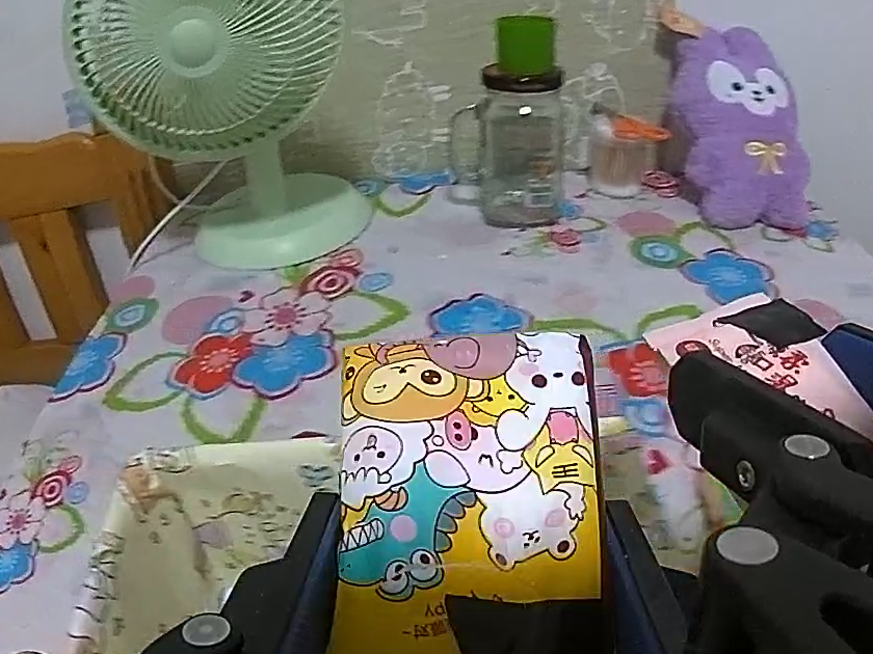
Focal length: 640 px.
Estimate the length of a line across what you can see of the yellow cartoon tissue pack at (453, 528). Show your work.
Actual size ≈ 4.2 cm
Edges: (342, 528), (600, 528)
Size in pixels = 600 − 342 = 258 px
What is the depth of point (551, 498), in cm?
10.5
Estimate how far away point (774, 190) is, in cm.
55.0
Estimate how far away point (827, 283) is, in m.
0.49
